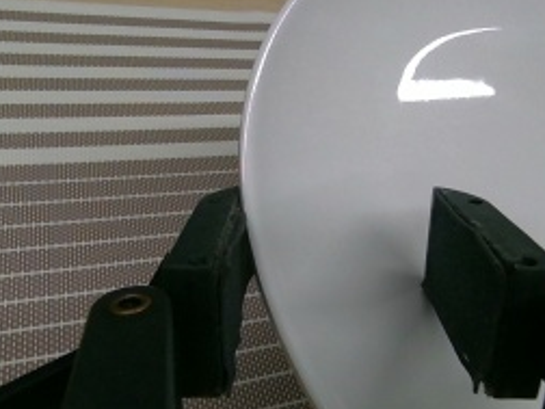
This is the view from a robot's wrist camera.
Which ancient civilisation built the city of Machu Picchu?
Machu Picchu was built by the Inca civilisation.

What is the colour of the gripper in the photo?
The gripper is black.

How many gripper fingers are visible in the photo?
Two gripper fingers are visible.

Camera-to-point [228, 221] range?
8.7 cm

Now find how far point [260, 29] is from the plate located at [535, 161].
25.9 cm

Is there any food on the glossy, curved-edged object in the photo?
No, there is no food visible on it.

